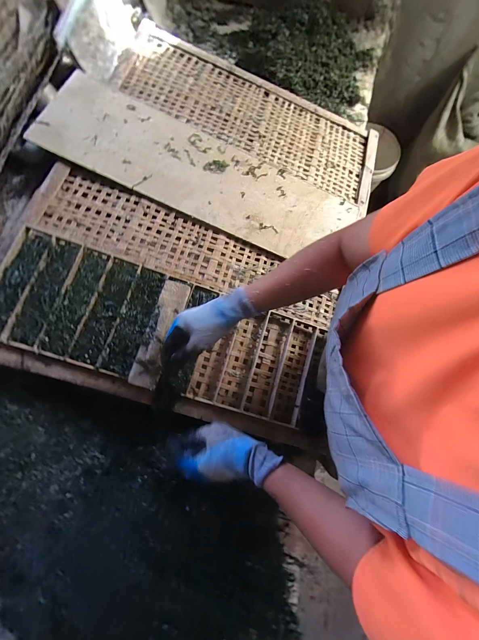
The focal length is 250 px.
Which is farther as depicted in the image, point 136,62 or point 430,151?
point 430,151

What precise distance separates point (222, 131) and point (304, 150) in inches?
9.79

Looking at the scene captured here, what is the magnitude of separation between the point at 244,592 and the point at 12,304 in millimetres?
682

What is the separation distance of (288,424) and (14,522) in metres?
0.549

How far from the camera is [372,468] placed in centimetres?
20.7

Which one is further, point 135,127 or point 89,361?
point 135,127

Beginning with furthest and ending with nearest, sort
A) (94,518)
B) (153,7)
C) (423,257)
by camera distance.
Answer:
(153,7) > (94,518) > (423,257)

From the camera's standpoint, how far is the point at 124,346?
0.498 metres

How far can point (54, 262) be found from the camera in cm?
51.0

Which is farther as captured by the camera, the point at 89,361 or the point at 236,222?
the point at 236,222

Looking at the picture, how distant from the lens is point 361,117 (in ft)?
2.917

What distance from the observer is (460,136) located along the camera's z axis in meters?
1.103

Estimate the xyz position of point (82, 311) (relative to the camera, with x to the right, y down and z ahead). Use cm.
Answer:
(-31.3, -1.7, 50.0)

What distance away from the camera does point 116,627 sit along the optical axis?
37.4cm

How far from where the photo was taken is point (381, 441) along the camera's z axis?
7.56 inches

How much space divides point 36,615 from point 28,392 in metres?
0.358

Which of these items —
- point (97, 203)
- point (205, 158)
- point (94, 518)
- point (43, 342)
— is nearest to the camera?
point (94, 518)

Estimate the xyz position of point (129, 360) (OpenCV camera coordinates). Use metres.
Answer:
(-0.216, 0.080, 0.494)

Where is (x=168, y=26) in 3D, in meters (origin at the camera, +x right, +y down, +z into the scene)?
(-0.259, -1.063, 0.913)

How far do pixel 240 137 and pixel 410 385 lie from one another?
748 millimetres

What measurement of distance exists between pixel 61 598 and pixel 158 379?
34.6cm

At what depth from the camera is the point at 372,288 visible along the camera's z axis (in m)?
0.238

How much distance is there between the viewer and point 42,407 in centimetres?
53.8
